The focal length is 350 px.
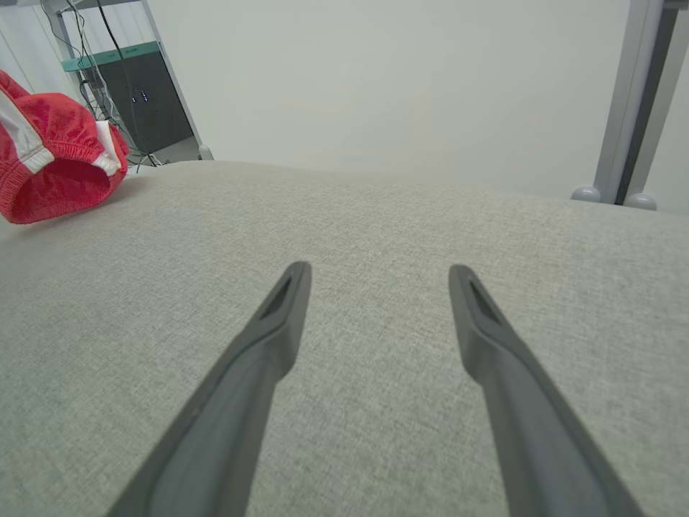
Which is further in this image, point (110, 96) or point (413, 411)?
point (110, 96)

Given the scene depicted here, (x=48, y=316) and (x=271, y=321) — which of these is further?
(x=48, y=316)

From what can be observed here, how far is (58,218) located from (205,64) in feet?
1.978

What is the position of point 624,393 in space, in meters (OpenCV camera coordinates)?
(0.105, 0.051, 0.119)

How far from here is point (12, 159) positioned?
0.350m

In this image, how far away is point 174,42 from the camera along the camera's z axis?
34.16 inches

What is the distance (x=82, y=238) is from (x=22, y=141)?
0.380ft

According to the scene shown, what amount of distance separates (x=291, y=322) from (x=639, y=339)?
14.8 cm

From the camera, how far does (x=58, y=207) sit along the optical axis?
388 mm

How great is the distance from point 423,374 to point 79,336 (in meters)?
0.199

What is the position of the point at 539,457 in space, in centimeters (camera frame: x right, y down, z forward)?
(3.3, 3.4, 5.5)

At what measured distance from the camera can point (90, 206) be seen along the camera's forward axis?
1.332ft

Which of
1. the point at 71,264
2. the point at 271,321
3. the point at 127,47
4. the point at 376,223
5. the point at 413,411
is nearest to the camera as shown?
the point at 271,321

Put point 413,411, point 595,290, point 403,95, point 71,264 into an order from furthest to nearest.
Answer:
1. point 403,95
2. point 71,264
3. point 595,290
4. point 413,411

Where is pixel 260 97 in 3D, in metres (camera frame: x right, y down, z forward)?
(-0.185, -0.362, 0.799)

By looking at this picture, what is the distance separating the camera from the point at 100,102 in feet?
5.299

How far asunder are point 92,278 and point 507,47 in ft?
1.782

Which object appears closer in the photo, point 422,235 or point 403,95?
point 422,235

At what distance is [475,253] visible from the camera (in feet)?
0.675

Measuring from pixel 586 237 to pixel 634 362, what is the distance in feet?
0.337

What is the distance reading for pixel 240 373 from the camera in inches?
2.86

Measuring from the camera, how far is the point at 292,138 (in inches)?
31.94

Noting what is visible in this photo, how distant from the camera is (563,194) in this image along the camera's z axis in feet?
1.663
